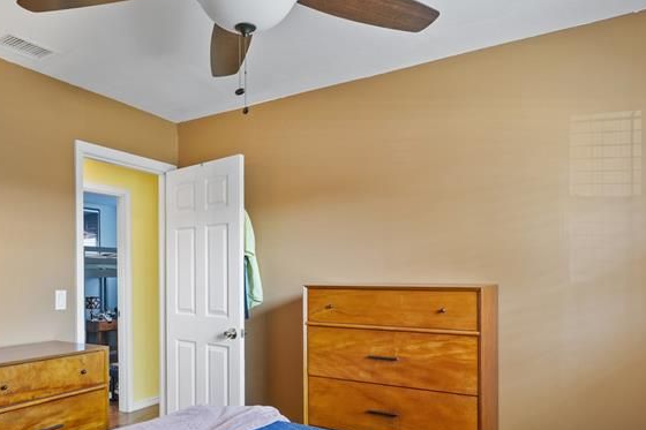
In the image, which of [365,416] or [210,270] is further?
[210,270]

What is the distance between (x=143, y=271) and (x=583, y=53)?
3717 mm

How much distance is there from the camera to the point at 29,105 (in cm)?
296

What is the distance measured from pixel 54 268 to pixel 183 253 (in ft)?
3.09

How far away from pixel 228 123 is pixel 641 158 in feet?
8.28

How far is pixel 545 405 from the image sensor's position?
9.27 feet

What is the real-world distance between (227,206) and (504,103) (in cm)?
172

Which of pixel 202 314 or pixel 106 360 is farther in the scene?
pixel 202 314

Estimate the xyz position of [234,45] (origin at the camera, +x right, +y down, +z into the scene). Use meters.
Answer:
(-0.37, -0.68, 2.22)

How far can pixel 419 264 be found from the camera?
321 centimetres

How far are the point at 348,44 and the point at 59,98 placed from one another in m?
1.75

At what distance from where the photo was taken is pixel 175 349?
144 inches

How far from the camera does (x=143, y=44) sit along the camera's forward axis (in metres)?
2.80

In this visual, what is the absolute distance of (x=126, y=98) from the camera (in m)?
3.56

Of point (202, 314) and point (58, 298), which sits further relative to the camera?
point (202, 314)

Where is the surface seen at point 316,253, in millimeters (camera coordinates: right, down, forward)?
(-59, 267, 3555)

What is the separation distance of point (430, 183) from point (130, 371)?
3.16 metres

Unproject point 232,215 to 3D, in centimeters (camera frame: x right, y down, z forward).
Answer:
(-61, 1, 347)

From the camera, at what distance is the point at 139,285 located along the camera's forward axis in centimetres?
472

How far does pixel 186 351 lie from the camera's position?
3610 mm

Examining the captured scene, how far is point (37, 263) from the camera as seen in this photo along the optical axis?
2897 millimetres
